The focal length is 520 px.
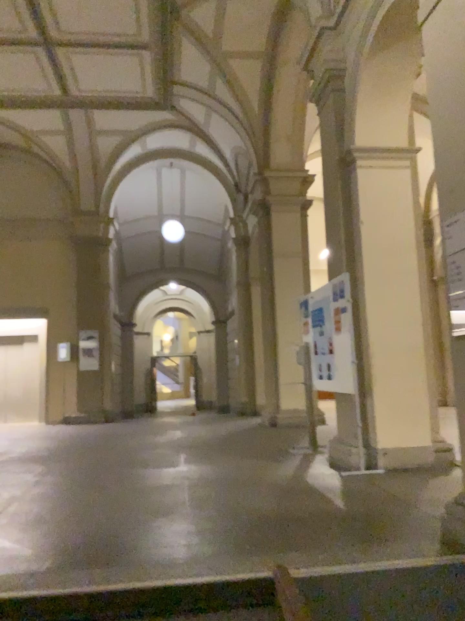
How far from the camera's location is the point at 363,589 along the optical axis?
2348 mm

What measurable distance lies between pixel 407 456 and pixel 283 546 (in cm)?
241

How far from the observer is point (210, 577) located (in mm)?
2545

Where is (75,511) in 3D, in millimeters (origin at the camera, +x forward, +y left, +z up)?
(3793, 1146, -1523)

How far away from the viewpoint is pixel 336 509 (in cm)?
360

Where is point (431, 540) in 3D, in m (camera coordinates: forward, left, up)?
(2.89, -1.11, -1.32)

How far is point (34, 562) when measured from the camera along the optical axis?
113 inches

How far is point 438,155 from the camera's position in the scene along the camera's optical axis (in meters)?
3.08

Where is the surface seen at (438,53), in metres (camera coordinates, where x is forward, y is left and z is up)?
(2.96, -1.18, 1.43)

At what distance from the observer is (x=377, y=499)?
12.5ft

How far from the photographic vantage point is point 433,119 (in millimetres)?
3045

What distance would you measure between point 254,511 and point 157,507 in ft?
2.45

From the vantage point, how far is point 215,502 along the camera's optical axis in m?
3.92

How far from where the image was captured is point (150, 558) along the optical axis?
2826 mm
